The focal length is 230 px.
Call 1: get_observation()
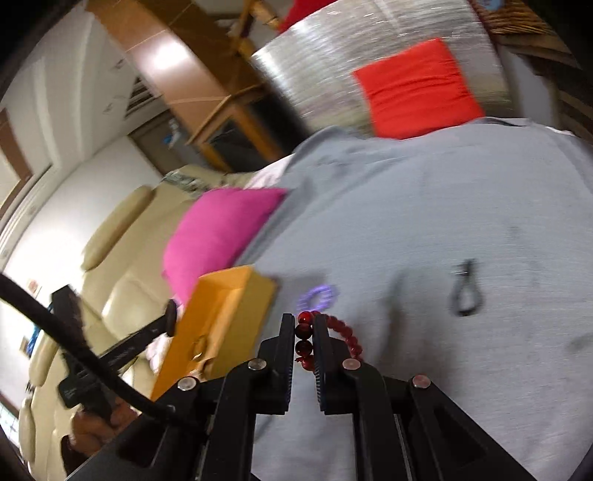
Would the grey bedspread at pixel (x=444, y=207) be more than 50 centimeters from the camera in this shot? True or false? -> False.
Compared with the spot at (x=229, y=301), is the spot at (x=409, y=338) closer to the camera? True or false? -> True.
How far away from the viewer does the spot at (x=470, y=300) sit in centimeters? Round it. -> Roughly 18 centimeters.
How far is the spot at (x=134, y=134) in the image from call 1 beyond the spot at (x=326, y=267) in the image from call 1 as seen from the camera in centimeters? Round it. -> Roughly 279 centimeters.
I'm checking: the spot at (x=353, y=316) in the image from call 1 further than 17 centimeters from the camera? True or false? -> True.
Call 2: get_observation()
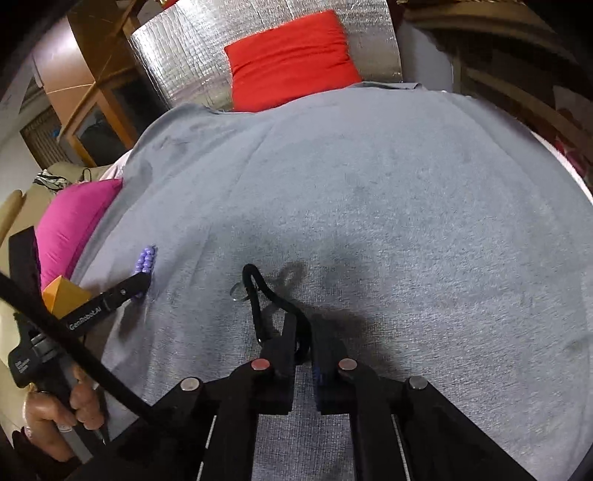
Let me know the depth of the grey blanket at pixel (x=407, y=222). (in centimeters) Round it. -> Roughly 15 centimeters.
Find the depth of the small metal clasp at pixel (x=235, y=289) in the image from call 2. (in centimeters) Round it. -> Roughly 16 centimeters.
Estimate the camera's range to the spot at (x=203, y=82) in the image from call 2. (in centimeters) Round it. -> Roughly 66 centimeters.
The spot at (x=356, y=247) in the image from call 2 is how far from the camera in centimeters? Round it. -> Roughly 15 centimeters.
